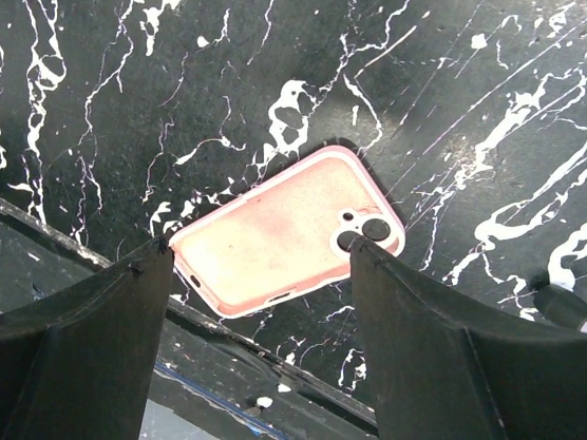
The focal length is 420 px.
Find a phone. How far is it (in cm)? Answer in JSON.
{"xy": [275, 245], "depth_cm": 26.9}
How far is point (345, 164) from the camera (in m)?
0.227
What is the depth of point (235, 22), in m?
0.213
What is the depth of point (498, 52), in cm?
18.4
